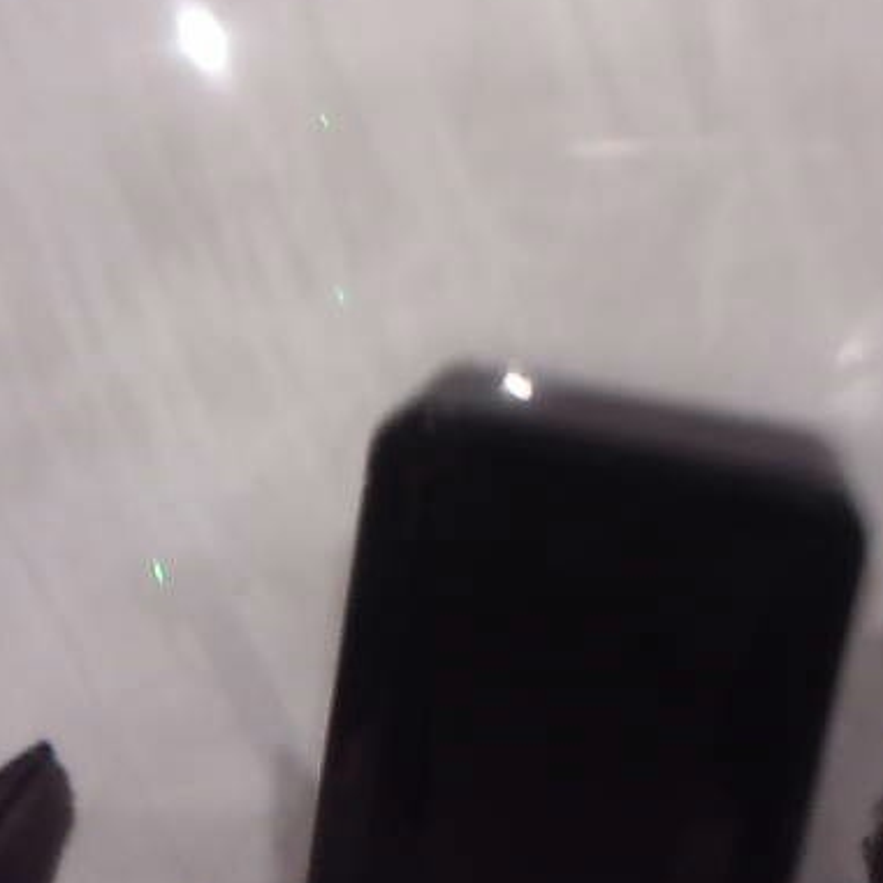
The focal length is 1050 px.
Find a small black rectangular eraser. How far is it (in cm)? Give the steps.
Pixel: (589, 670)
Edge pixels: (339, 647), (829, 720)
Apparent size = sqrt((829 - 339)**2 + (720 - 647)**2) = 495 px
Physical size ~ 6.5 cm
Depth = focal length * physical size / apparent size = 1050 * 6.5 / 495 = 13.8 cm
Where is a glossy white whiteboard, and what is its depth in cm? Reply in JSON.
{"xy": [267, 251], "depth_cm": 13.5}
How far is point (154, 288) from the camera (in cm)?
13.8
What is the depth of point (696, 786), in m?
0.138
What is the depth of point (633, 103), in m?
0.130
